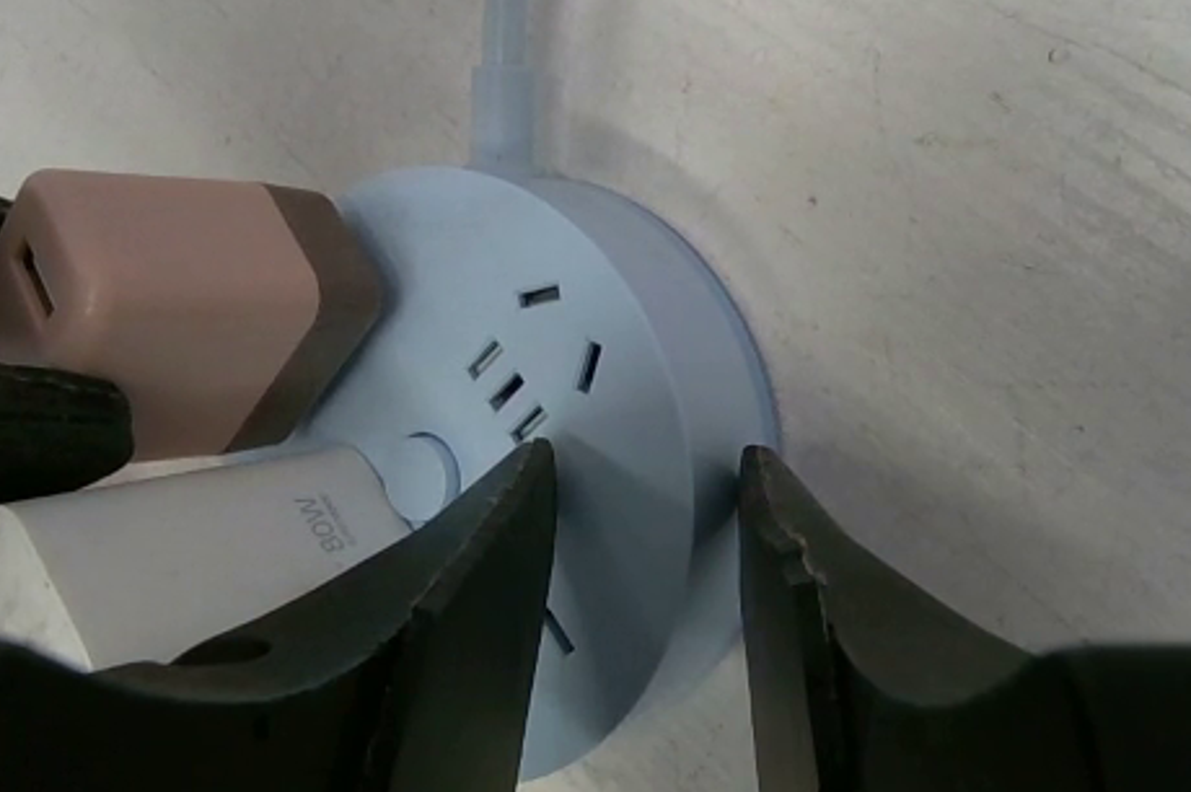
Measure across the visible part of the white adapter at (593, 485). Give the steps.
Physical size ~ 9.5 cm
Edges: (391, 170), (710, 667)
Size in pixels = sqrt((710 - 391)**2 + (667 - 170)**2) = 591 px
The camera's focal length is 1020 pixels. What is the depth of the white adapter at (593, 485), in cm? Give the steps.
Depth = focal length * physical size / size in pixels = 1020 * 9.5 / 591 = 16.4 cm
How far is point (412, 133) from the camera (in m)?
0.199
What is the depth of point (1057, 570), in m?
0.143
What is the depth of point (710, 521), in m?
0.145
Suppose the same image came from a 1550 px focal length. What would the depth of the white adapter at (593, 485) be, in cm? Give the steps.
Depth = focal length * physical size / size in pixels = 1550 * 9.5 / 591 = 24.9 cm
